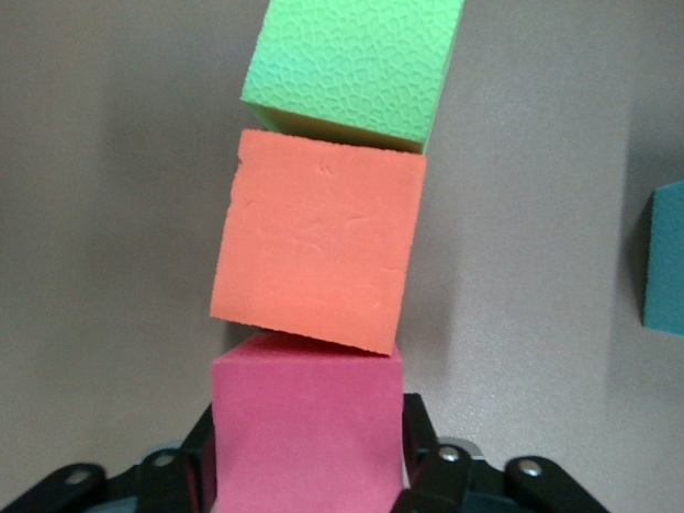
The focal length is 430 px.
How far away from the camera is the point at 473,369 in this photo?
0.180 m

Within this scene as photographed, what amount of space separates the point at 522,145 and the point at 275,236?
0.118m

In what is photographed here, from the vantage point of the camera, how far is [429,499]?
8.8 centimetres

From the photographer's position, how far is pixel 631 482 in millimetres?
172

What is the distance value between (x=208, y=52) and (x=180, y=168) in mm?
56

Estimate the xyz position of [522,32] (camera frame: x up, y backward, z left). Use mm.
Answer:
(99, -184, -79)

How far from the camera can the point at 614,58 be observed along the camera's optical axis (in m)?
0.180

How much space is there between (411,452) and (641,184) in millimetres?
147

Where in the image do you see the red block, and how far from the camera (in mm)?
[309,430], 127 mm

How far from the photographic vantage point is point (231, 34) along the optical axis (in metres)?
0.196

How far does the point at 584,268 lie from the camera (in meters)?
0.178

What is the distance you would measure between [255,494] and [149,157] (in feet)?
0.496

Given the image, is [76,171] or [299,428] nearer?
[299,428]

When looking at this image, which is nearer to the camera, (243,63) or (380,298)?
(380,298)

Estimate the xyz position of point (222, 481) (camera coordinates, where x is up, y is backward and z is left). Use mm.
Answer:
(-68, -128, 36)

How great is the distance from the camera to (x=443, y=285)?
18.3 cm

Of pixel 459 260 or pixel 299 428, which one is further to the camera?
pixel 459 260

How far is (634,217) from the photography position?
0.577 feet
